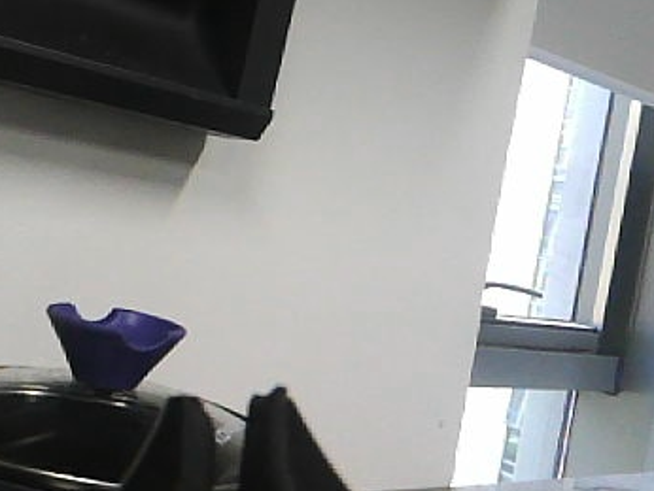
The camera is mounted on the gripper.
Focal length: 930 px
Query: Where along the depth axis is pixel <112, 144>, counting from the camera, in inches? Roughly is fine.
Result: 27 in
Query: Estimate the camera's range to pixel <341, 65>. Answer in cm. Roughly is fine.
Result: 82 cm
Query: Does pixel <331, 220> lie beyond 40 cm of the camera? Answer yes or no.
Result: Yes
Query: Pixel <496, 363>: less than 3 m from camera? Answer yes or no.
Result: Yes
